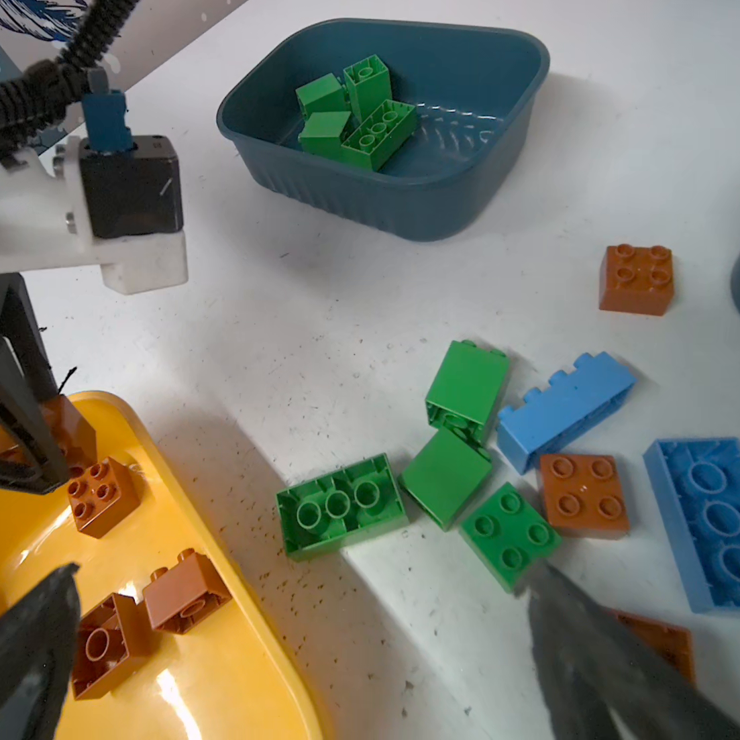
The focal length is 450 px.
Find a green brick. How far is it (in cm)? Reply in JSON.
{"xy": [510, 537], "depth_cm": 20.7}
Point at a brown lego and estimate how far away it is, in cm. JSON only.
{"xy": [635, 272], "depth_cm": 25.3}
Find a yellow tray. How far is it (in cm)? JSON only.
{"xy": [219, 682], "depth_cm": 22.5}
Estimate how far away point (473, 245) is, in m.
0.323
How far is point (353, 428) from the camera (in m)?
0.277
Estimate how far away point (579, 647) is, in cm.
7.6
